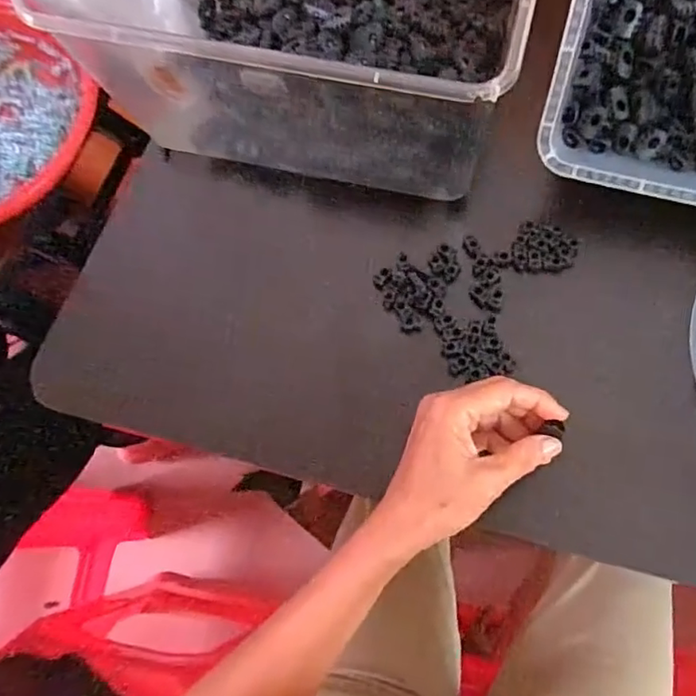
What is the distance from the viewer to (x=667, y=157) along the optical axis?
0.378 m

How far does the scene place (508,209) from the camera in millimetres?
489

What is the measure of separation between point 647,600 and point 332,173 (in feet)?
1.614

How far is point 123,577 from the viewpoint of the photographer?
1081 millimetres

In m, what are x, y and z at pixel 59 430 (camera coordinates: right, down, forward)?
(-0.316, 0.094, 0.707)

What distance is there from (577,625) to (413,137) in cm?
45.0

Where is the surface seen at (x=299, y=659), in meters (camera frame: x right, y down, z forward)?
(-0.023, 0.174, 0.333)

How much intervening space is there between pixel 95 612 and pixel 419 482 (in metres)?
0.695

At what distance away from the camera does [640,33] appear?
35.7 centimetres

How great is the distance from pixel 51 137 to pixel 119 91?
96mm

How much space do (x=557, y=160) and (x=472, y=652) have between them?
745mm

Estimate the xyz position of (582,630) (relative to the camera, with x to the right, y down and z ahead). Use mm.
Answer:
(218, 258, 512)

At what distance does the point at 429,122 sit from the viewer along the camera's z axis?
1.402ft

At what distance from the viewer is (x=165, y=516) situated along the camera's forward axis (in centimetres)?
129.6

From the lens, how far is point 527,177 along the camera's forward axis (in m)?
0.488

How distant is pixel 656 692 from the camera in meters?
0.491

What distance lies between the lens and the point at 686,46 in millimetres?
356
